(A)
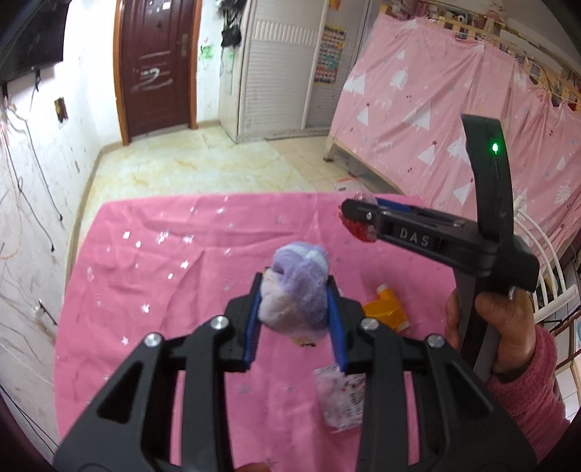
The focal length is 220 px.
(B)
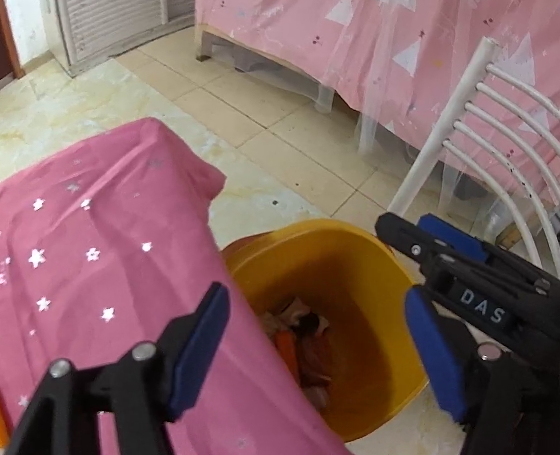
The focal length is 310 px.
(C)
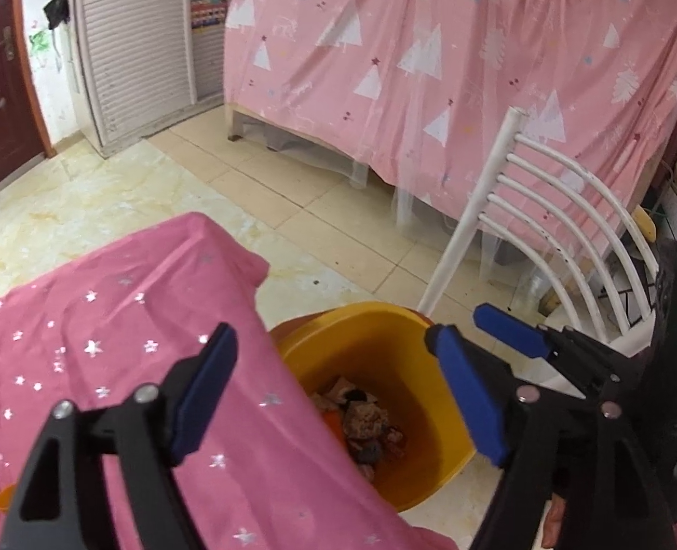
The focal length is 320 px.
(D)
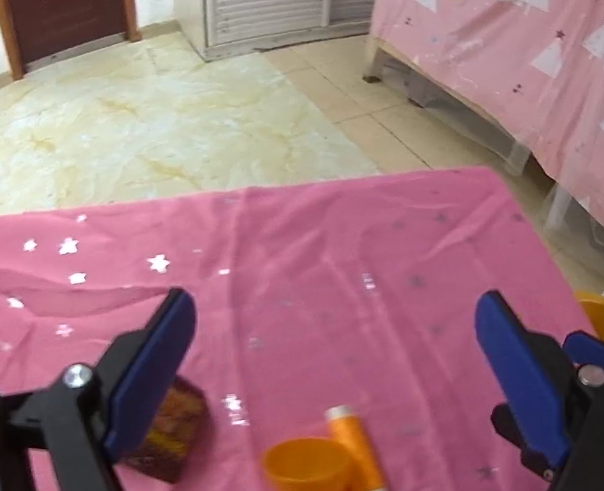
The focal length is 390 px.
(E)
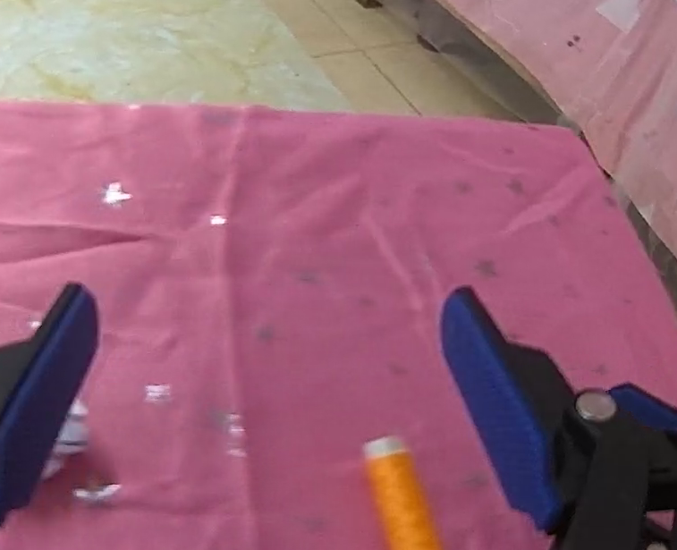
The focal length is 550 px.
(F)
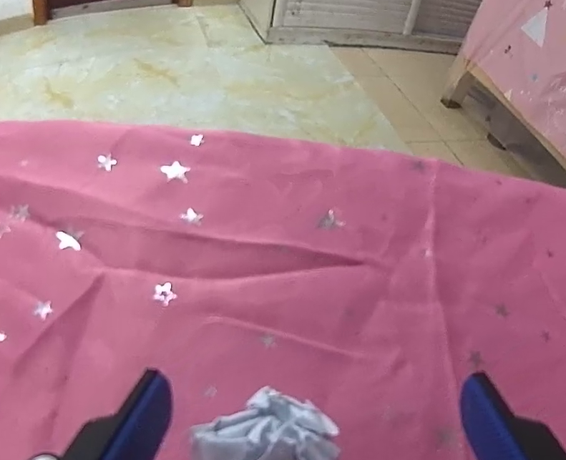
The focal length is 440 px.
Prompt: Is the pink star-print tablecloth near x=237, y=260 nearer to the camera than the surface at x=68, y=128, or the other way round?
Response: The pink star-print tablecloth near x=237, y=260 is nearer.

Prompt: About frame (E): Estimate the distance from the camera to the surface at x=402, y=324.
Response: 23.6 cm from the camera.

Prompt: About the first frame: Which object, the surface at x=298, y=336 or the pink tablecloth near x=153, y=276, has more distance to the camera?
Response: The pink tablecloth near x=153, y=276 is more distant.

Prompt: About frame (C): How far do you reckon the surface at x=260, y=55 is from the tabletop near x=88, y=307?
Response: Somewhere around 153.1 cm.

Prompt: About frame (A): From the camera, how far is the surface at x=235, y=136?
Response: Close to 200.4 cm.

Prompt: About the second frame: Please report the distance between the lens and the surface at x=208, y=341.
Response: Approximately 9.5 cm.

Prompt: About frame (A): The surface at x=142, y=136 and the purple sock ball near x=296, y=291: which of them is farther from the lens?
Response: The surface at x=142, y=136 is the farther one.

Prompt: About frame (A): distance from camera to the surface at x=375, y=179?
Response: Depth: 176.1 cm.

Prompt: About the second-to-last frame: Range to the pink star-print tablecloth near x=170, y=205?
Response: About 23.2 cm from the camera.

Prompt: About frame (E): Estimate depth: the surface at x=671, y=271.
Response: It's 138.4 cm away.

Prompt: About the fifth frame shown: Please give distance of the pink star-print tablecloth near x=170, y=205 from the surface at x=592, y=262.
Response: I get 22.6 cm.

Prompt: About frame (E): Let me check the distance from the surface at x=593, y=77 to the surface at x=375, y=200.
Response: 127.6 cm

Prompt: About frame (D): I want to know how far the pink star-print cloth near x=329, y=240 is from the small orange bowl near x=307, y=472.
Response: 16.5 cm

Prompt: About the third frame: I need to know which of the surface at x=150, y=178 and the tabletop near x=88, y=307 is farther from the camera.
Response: That would be the surface at x=150, y=178.

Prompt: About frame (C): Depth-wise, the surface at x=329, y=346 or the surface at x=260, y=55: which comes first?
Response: The nearer one is the surface at x=329, y=346.

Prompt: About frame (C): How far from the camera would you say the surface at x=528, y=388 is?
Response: Close to 7.0 cm.

